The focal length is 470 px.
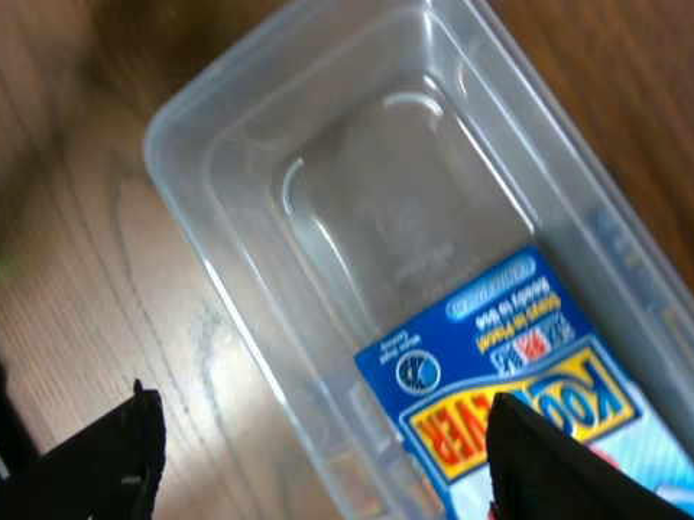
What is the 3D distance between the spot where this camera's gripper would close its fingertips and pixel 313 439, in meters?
0.099

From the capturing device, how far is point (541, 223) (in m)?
0.233

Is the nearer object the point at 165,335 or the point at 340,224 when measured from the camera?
the point at 340,224

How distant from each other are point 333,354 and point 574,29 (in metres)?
0.211

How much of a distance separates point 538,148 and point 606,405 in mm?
124

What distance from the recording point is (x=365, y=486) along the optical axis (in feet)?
0.887

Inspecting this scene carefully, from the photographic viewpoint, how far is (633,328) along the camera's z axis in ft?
0.592

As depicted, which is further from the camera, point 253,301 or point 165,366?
point 165,366

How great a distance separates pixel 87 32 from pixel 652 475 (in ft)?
1.290

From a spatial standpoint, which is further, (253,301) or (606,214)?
(253,301)

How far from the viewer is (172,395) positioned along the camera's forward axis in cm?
29.1

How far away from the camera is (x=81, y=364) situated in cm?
30.4

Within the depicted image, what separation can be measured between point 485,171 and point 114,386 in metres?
0.264

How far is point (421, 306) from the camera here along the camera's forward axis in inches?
10.16

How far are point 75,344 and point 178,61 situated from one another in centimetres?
19.6

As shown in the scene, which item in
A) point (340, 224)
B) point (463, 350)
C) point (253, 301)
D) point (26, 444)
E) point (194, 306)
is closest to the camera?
point (253, 301)

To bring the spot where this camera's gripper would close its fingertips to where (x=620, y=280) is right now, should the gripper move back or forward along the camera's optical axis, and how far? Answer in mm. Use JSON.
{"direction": "forward", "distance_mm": 71}

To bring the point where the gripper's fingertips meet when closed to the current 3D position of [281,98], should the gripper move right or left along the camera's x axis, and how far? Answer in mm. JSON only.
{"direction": "left", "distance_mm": 24}

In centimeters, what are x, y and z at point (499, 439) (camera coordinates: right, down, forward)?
(2.9, 3.4, 9.0)

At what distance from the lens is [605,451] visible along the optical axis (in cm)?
20.9

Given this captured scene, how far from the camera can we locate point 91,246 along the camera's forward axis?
0.983ft

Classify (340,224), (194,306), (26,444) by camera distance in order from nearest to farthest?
(340,224)
(194,306)
(26,444)

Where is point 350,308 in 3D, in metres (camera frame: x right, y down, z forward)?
(0.002, 0.027, 0.266)

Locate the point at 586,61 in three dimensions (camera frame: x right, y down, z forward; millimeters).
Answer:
(119, -99, 238)

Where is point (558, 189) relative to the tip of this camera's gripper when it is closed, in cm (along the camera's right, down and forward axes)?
(7.8, -5.9, 7.0)

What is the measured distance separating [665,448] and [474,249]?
0.390 ft

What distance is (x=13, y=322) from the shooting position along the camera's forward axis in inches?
12.39
